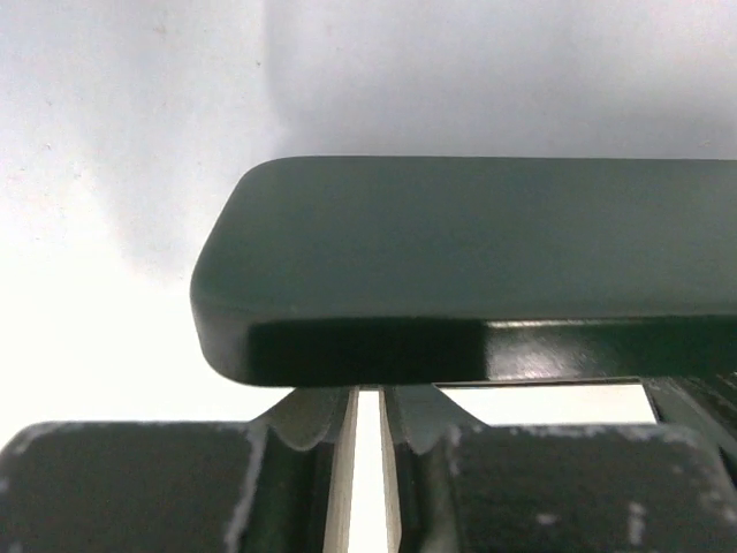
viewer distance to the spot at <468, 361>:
0.07 metres
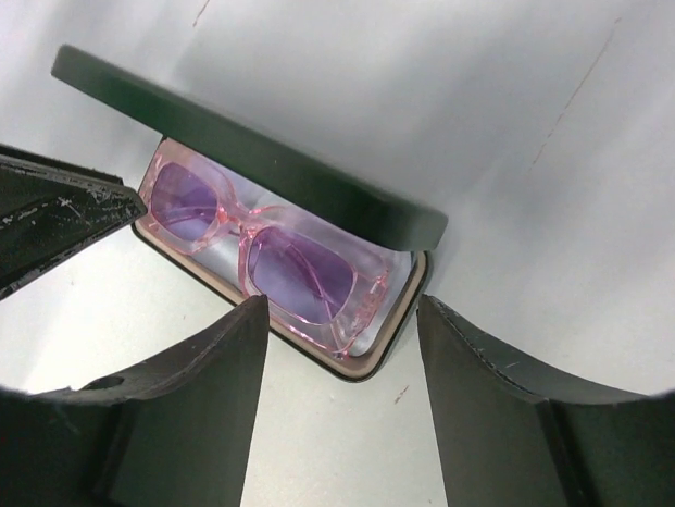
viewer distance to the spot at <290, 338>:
0.19 metres
